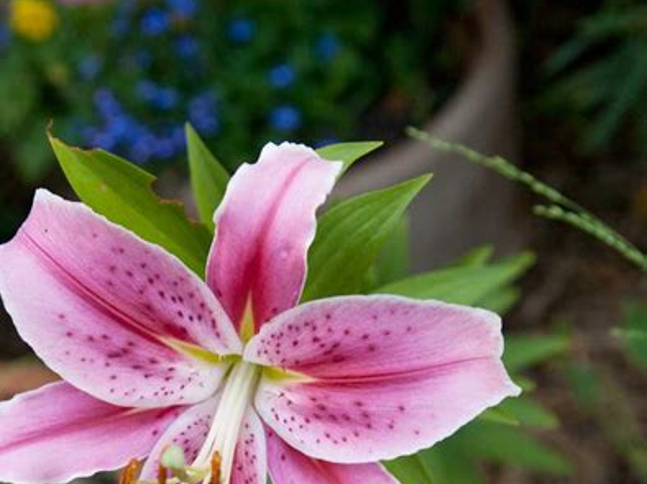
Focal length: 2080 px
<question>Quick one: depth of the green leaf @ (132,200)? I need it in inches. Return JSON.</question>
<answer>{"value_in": 25.4}</answer>
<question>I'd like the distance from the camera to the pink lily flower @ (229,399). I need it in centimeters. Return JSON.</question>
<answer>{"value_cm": 64.4}</answer>
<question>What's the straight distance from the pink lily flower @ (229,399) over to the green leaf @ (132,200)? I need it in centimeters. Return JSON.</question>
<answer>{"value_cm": 6.9}</answer>
